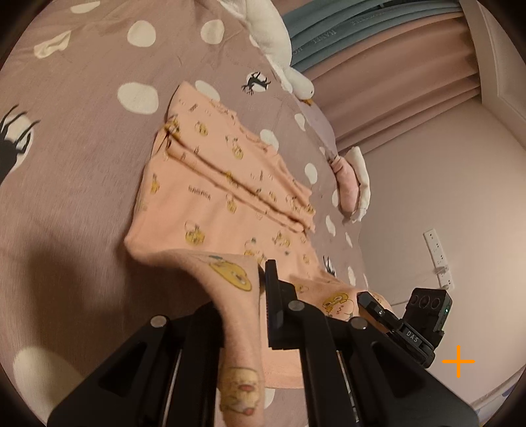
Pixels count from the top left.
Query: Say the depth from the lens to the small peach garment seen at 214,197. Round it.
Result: roughly 24cm
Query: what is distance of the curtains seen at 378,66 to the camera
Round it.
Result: roughly 87cm
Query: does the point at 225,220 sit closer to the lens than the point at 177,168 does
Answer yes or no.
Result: no
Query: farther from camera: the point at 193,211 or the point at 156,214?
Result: the point at 193,211
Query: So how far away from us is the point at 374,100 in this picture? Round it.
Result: roughly 110cm
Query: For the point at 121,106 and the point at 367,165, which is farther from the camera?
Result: the point at 367,165
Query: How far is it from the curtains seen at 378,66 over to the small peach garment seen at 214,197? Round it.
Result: roughly 140cm
